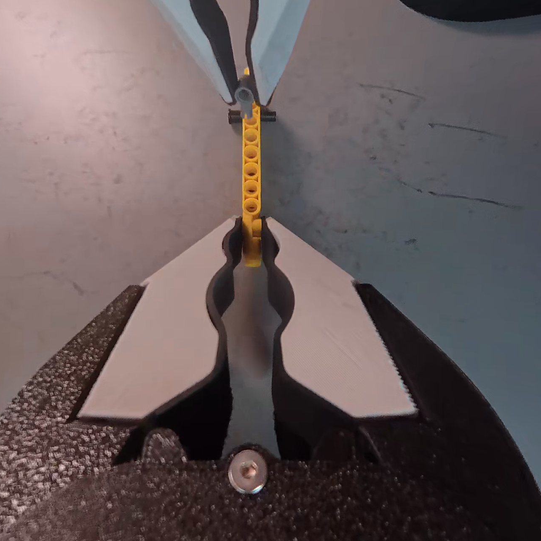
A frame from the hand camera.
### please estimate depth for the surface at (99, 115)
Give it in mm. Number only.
170

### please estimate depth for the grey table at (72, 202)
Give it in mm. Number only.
161

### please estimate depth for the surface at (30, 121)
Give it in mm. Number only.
169

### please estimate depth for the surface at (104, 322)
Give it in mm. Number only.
82

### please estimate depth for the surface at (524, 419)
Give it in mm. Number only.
146

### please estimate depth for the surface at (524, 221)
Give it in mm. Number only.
162

